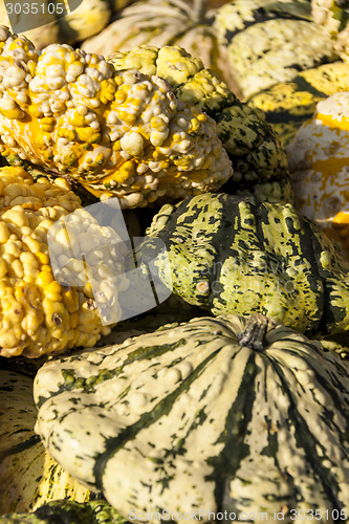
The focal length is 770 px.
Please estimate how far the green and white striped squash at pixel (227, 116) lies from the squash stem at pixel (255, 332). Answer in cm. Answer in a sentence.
The direct distance between the green and white striped squash at pixel (227, 116) and the squash stem at pixel (255, 332) works out to 15.9 cm.
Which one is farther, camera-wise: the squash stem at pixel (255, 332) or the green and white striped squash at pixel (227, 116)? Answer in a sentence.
Between the squash stem at pixel (255, 332) and the green and white striped squash at pixel (227, 116), the object deeper in the scene is the green and white striped squash.
